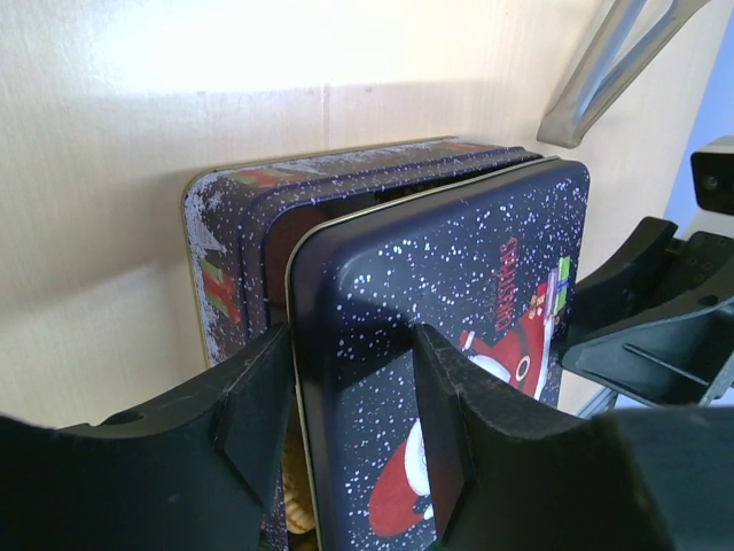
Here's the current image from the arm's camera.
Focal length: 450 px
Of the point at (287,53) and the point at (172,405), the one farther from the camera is the point at (287,53).
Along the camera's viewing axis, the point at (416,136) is 233 millimetres out.
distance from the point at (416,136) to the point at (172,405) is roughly 192 millimetres
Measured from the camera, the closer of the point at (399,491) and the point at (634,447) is the point at (634,447).
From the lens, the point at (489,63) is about 253 millimetres away.
